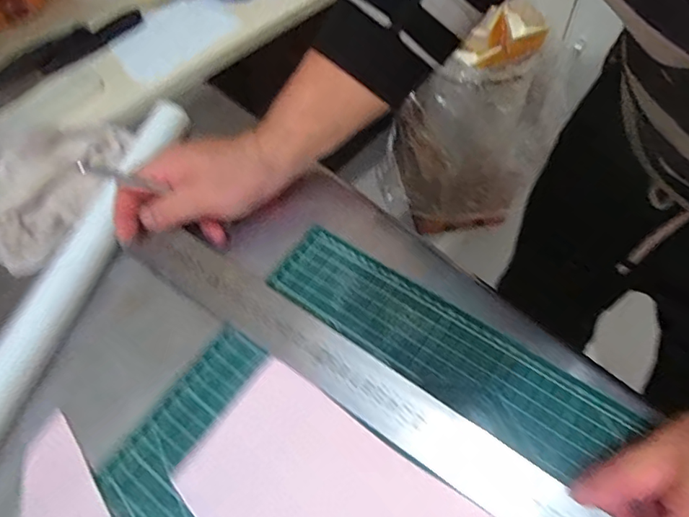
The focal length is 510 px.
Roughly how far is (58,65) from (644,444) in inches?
23.96

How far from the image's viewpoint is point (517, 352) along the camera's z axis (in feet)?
1.165

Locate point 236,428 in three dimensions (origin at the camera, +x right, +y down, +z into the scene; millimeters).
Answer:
(-74, 116, 358)

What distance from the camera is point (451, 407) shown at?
34.1 cm

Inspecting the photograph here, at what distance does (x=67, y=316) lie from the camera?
394mm

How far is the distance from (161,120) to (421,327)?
0.304 m

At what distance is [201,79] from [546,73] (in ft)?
2.587

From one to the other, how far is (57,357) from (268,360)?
0.158m

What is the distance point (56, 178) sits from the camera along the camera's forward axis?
17.28 inches

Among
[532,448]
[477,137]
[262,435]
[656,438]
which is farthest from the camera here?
[477,137]

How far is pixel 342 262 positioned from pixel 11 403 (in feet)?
0.821

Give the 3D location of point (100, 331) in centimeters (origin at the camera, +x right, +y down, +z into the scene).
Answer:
(-18.7, 5.5, 40.0)

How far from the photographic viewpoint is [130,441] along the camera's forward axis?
1.152 ft

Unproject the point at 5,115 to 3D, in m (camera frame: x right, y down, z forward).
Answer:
(-0.332, -0.142, 0.500)

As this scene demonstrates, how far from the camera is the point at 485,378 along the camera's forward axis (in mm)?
349

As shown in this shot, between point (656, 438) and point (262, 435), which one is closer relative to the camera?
point (656, 438)

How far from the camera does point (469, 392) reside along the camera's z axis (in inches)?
13.57

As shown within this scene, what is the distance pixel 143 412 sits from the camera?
0.363 m

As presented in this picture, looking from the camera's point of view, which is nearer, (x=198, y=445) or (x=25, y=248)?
(x=198, y=445)

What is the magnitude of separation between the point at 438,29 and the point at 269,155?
0.526 ft

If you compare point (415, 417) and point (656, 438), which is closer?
point (656, 438)

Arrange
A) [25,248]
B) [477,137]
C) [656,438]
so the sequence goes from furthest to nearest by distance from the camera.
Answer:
[477,137]
[25,248]
[656,438]

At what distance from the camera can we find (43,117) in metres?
0.498
